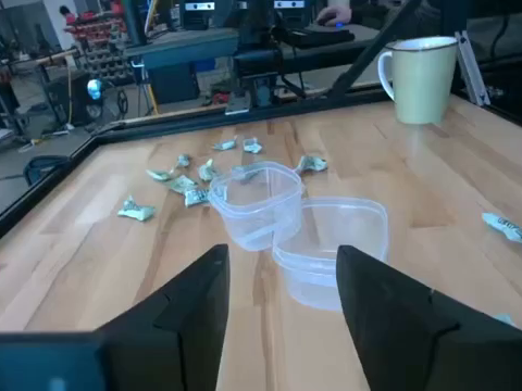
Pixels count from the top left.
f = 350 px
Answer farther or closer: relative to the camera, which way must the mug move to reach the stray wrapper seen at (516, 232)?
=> closer
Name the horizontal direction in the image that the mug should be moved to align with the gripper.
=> left
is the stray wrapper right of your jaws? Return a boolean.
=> True
